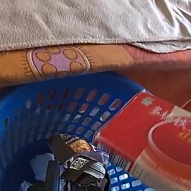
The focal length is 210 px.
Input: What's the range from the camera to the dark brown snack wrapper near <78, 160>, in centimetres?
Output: 11.1 cm.
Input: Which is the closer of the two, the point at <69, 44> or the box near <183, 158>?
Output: The box near <183, 158>.
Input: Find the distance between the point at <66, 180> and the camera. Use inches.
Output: 4.0 in.
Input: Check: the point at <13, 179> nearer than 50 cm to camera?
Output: Yes.
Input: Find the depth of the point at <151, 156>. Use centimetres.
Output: 14.4 cm.
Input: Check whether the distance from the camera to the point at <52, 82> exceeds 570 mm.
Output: No.
